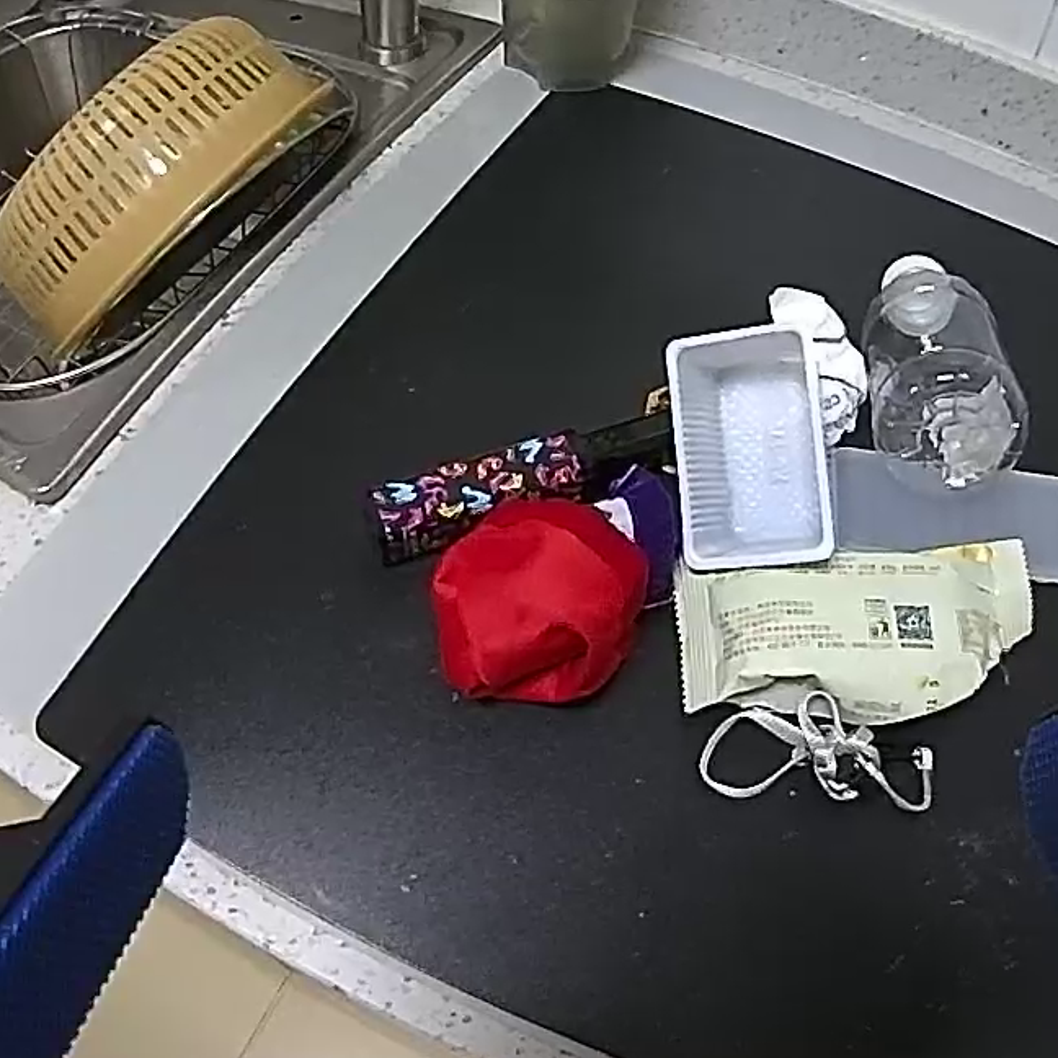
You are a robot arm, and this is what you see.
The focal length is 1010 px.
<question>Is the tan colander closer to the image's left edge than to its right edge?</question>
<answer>yes</answer>
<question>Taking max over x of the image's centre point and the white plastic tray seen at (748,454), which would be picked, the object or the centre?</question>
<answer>the object</answer>
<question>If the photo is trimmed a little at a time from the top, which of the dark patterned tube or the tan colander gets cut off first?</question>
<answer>the tan colander</answer>
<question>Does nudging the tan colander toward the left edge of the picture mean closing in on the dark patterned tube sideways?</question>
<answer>no</answer>
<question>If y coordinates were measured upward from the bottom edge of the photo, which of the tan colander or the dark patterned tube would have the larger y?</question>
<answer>the tan colander</answer>
